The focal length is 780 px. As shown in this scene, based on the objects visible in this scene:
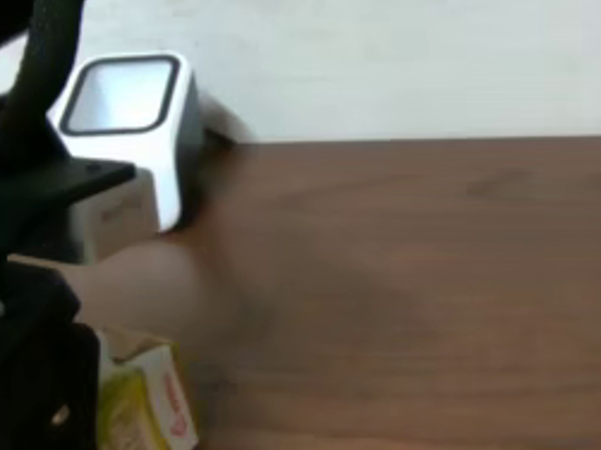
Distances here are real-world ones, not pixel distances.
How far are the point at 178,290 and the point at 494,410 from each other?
20.3 centimetres

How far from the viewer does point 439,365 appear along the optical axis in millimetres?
369

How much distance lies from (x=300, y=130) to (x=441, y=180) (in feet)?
0.457

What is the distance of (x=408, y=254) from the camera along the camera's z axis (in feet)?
1.519

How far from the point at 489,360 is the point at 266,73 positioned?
1.069ft

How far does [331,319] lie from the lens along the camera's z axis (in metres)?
0.415

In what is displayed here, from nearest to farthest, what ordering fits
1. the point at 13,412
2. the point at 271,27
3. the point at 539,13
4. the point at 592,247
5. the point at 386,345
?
the point at 13,412
the point at 386,345
the point at 592,247
the point at 539,13
the point at 271,27

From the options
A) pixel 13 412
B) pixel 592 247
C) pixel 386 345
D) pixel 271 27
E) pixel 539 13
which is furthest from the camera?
pixel 271 27

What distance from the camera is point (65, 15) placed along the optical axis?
199 mm

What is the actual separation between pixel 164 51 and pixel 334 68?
132 mm

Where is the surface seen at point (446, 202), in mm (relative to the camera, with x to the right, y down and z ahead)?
(99, -15, 517)

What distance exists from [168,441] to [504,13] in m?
0.391

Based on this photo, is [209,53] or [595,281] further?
[209,53]

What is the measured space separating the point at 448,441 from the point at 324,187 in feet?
0.866

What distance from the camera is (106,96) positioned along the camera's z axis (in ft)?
1.759

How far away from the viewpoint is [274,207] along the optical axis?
53.9cm

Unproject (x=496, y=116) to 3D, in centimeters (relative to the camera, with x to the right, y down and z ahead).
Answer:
(15.3, -8.4, 59.3)

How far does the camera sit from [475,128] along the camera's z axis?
1.975 feet

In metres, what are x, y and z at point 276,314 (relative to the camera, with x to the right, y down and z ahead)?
(-0.012, 0.049, 0.424)

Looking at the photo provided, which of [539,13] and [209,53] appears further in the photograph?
[209,53]

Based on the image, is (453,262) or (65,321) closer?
(65,321)

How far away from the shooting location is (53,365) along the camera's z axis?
22.9 centimetres

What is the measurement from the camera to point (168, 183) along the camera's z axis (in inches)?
19.72
